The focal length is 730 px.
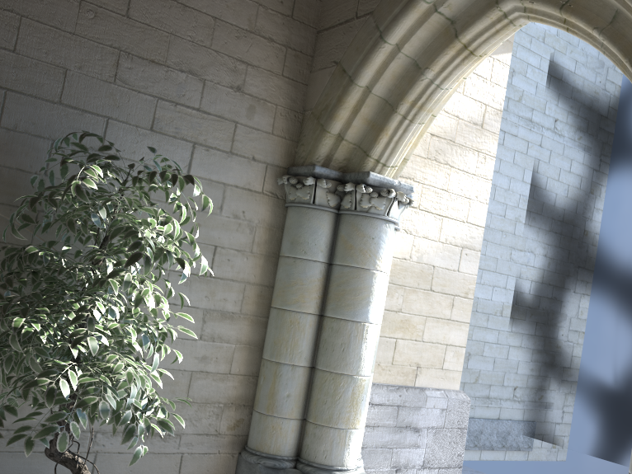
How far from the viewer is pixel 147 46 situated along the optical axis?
2.97 m

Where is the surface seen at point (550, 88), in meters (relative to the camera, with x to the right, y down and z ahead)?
(1.49, -0.94, 4.62)

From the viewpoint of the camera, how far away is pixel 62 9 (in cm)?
279

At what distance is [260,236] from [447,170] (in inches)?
47.5

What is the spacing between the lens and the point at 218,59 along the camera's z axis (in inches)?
124

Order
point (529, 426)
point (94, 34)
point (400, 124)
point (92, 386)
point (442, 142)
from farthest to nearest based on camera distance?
point (529, 426), point (442, 142), point (400, 124), point (94, 34), point (92, 386)

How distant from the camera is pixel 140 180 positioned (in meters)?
2.53

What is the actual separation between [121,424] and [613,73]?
3447 mm

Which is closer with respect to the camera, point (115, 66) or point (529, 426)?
point (115, 66)

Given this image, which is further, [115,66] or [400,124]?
[400,124]

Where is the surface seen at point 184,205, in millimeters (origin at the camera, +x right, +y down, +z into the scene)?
(-491, -116, 2766)

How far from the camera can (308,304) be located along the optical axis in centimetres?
317

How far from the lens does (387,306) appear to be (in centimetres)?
371

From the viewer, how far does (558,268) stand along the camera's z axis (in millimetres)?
4305

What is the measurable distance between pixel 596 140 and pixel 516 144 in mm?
2880

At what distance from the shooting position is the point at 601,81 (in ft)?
14.2

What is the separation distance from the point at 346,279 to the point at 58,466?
1358 millimetres

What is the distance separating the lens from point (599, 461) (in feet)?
27.4

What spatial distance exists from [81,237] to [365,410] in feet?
4.90

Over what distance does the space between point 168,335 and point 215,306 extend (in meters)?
0.24

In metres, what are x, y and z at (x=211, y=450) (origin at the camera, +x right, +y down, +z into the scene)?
(-0.45, 0.93, 3.16)

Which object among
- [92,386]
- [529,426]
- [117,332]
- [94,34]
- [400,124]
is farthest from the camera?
[529,426]

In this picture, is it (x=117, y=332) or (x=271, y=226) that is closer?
(x=117, y=332)
